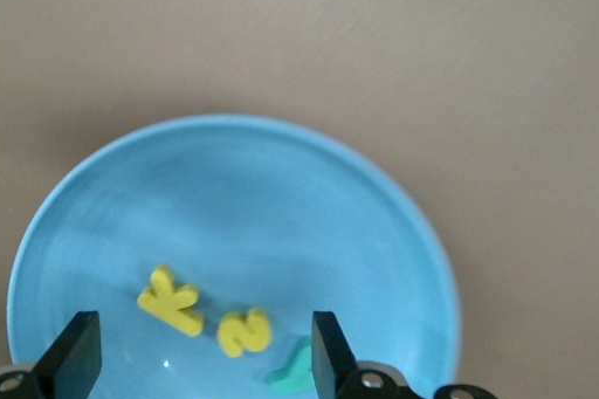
Operator: Which way, up or down in its own camera frame, should the end effector shift to point directly at the yellow letter located at column 239, row 334?
Robot: Down
Operator: Vertically, in the gripper's view, how far is the blue plate located at column 262, row 213 from the jaws' center line?
Robot: Up by 33 millimeters
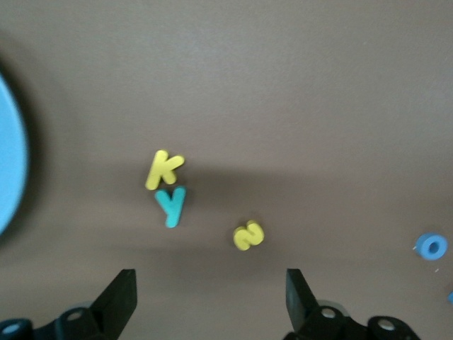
Operator: Which way, up or down in its own camera frame, should the end effector shift to point directly at the blue plate located at column 13, row 137?
Robot: Up
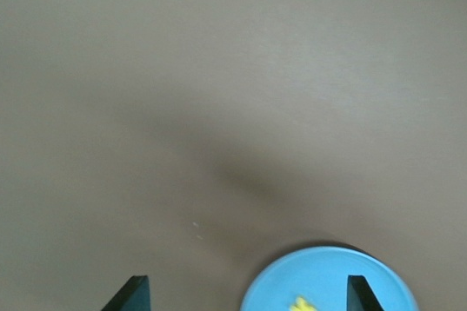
Operator: Which way, up or down in its own camera frame, should the end effector shift to point directly at the blue plate located at column 294, row 308?
Robot: Down
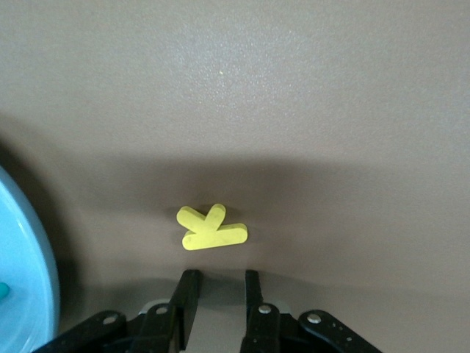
Operator: Which way, up or down in its own camera frame, should the end effector shift to point directly at the blue plate located at column 28, row 271?
Robot: Up
